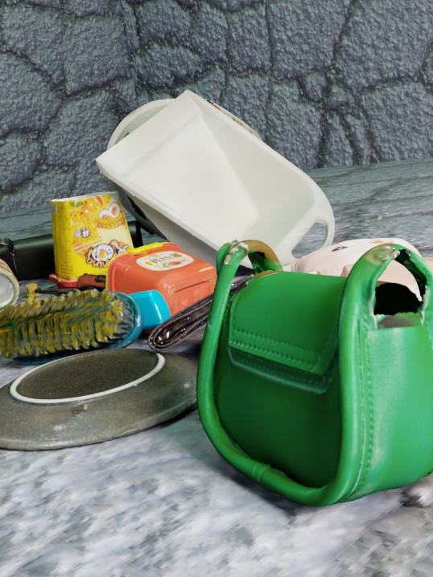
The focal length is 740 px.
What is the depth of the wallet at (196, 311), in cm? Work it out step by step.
Endpoints: (148, 345), (254, 275)
True size ≈ 10.2 cm
Size in the image = sqrt((254 - 148)^2 + (345 - 275)^2) = 127 px
Distance from the camera = focal length * true size / size in the image = 740 * 10.2 / 127 = 59.4 cm
